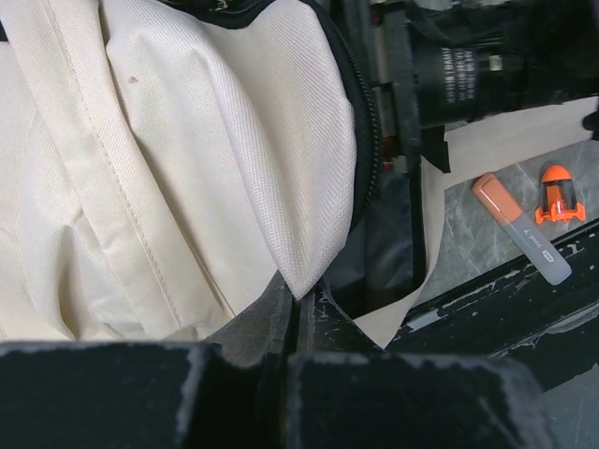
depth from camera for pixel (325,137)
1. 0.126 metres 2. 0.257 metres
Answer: 1. 0.126 metres
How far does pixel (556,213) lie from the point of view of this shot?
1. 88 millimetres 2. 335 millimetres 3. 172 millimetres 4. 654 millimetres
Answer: 2. 335 millimetres
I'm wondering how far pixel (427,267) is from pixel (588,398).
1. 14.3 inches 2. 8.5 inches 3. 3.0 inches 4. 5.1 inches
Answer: 2. 8.5 inches
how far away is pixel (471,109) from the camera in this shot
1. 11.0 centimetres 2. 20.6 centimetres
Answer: 2. 20.6 centimetres
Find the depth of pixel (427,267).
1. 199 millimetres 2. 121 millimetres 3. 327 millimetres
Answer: 3. 327 millimetres
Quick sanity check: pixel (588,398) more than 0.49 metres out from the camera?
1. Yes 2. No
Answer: 2. No
